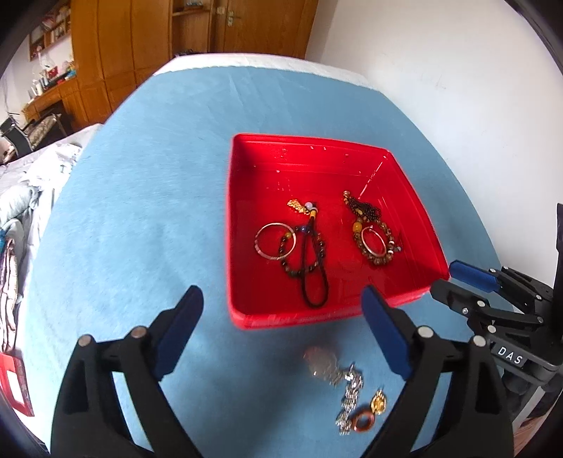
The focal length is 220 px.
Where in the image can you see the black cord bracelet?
[310,261]

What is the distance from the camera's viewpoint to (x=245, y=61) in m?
0.673

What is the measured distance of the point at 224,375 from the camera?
0.171m

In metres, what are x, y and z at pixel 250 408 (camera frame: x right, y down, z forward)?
(-0.031, 0.169, 0.156)

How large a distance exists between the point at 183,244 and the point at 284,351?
165 millimetres

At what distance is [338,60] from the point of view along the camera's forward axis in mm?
1179

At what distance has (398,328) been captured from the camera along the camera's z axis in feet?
0.232

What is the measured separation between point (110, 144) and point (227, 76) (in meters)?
0.421

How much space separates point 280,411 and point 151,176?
1.152 feet

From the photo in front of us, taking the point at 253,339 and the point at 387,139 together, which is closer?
the point at 253,339

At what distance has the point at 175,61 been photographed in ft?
2.123

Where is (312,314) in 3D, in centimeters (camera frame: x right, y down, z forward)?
(2.4, 6.4, 15.9)

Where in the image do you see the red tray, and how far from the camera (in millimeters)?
[415,211], 261 millimeters

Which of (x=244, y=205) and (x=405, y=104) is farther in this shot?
(x=405, y=104)

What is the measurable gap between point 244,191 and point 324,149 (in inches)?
5.19

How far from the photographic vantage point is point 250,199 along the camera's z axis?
286 mm

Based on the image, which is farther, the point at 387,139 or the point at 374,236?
the point at 387,139

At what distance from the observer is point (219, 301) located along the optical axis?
211 mm

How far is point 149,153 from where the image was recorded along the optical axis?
30.8 cm
